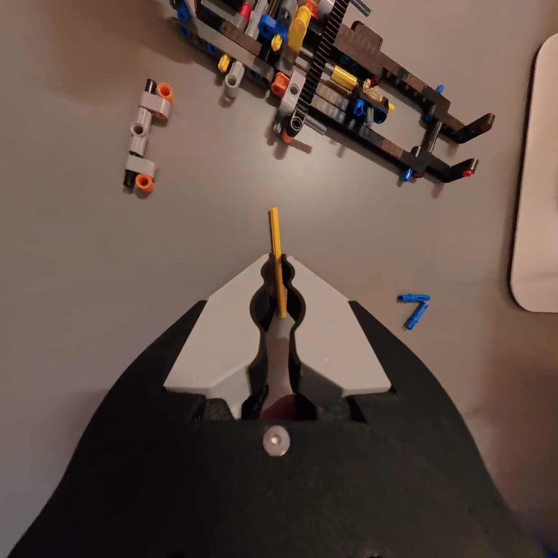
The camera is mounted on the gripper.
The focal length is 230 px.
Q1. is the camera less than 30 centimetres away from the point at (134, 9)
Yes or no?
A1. yes

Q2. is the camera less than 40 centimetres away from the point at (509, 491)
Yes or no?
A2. yes

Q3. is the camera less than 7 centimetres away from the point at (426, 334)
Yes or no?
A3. no

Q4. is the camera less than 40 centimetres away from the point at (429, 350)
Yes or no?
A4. yes

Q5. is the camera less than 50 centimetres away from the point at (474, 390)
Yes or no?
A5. yes

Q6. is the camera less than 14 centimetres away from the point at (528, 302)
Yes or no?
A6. no

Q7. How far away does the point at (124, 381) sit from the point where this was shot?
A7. approx. 6.5 centimetres

